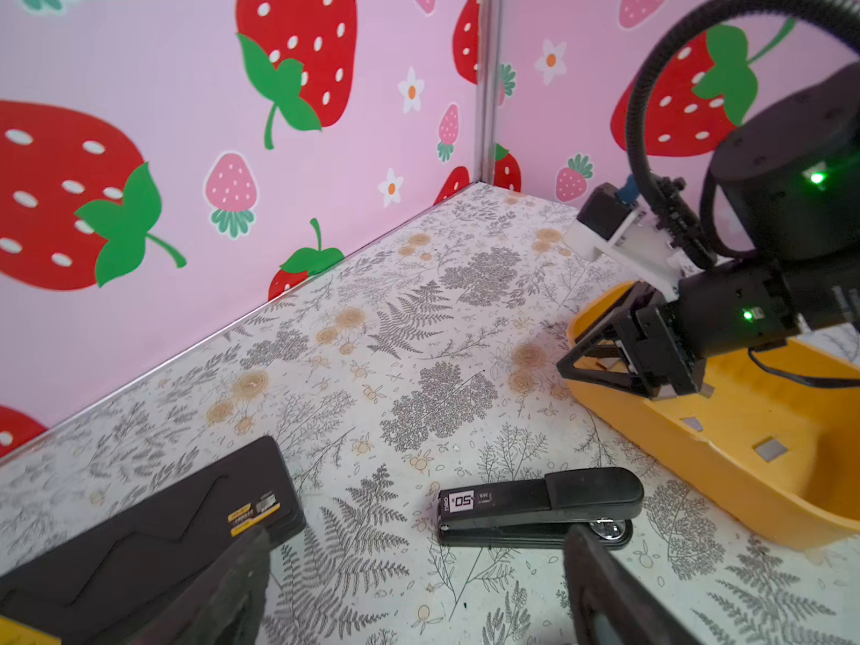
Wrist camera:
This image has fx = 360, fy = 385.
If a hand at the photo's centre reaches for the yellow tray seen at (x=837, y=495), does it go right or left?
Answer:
right
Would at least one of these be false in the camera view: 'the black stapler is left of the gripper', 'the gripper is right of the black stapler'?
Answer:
yes
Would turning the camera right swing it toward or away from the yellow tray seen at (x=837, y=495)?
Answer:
toward
